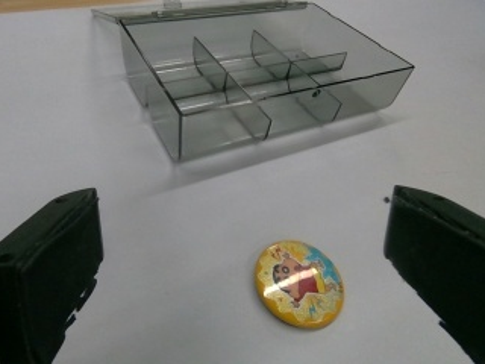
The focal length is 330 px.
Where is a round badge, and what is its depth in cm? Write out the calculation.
Position in the image: (299, 284)
Edges: (265, 250), (334, 319)
Apparent size = √((334 - 265)² + (319 - 250)²) = 98 px
Physical size ≈ 4.5 cm
Distance = focal length × physical size / apparent size = 330 × 4.5 / 98 = 15.2 cm
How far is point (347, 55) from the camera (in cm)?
28.1
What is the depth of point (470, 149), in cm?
25.0
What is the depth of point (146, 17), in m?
0.252
